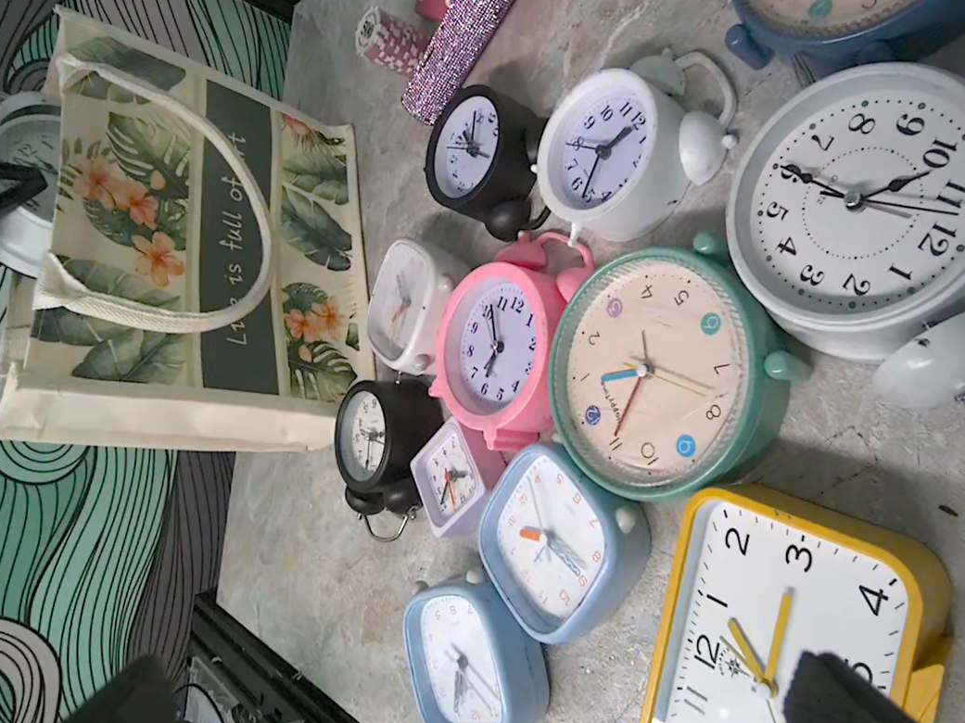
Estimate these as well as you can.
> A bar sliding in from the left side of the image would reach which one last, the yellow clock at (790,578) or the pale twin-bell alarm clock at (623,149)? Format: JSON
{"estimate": "the yellow clock"}
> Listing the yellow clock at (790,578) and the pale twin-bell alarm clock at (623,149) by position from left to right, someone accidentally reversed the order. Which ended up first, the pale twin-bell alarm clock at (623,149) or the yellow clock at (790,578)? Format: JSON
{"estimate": "the yellow clock"}
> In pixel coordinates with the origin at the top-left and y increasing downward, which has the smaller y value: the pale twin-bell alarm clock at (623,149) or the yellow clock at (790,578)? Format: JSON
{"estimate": "the pale twin-bell alarm clock"}
